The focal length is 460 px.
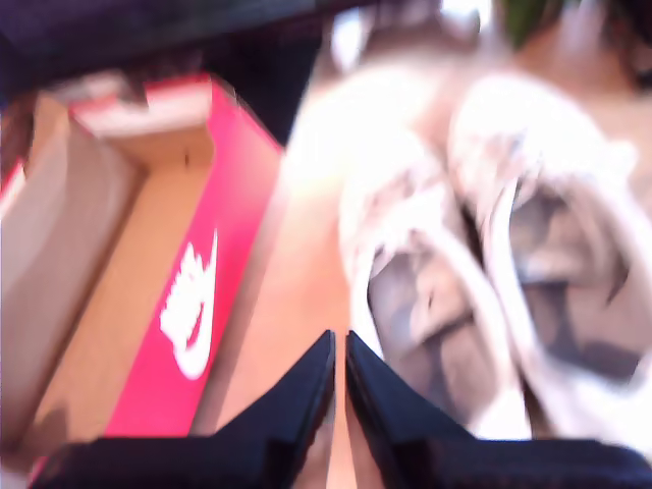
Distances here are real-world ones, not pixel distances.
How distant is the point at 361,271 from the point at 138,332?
27.9 cm

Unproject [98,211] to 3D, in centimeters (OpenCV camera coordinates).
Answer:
(-25.8, -3.7, 51.6)

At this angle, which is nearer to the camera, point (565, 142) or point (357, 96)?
point (565, 142)

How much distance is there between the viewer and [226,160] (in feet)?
1.28

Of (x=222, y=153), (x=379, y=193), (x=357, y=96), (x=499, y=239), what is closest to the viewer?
(x=499, y=239)

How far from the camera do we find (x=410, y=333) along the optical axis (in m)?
0.29

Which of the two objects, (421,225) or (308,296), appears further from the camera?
(308,296)

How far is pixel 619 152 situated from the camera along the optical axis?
336 millimetres

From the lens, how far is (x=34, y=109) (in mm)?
721

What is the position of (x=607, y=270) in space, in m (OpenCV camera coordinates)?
(0.172, 0.016, 0.291)

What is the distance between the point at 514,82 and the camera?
409 mm

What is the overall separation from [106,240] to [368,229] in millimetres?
367

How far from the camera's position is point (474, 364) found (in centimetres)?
30.7

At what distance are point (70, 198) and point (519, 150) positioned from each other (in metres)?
0.44

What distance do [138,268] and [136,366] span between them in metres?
0.20

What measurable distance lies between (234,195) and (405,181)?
6.26 inches

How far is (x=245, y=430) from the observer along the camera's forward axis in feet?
0.26

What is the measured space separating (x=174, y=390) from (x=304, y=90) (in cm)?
34.3

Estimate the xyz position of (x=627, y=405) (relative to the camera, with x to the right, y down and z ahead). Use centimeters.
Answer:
(12.1, 6.6, 19.1)

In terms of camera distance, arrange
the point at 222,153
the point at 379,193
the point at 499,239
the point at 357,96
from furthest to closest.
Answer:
the point at 357,96 > the point at 222,153 > the point at 379,193 > the point at 499,239

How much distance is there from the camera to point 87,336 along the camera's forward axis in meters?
0.48

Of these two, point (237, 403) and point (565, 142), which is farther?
point (237, 403)

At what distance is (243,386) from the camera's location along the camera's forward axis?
0.38 metres
